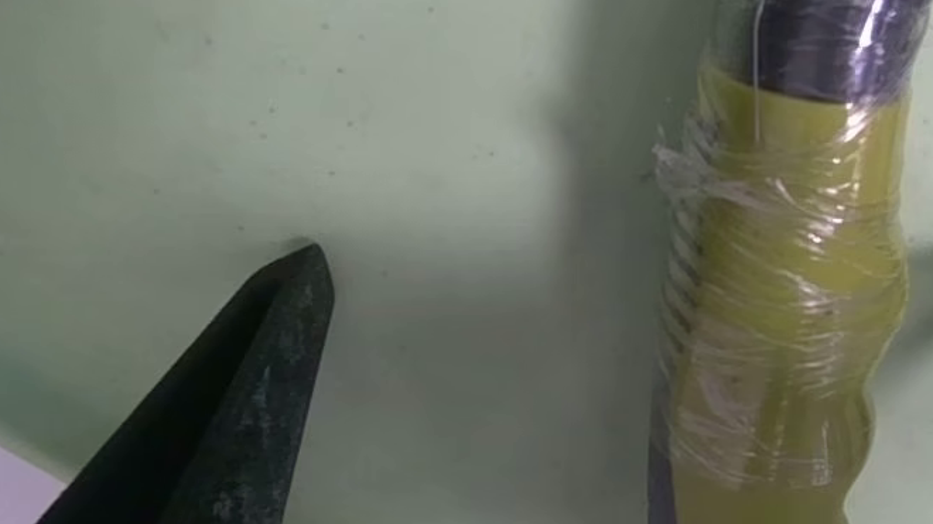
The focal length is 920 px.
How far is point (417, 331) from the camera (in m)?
0.131
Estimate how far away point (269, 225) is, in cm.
12.2
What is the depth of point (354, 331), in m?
0.130
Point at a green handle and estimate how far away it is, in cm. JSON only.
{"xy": [776, 370], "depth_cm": 10.4}
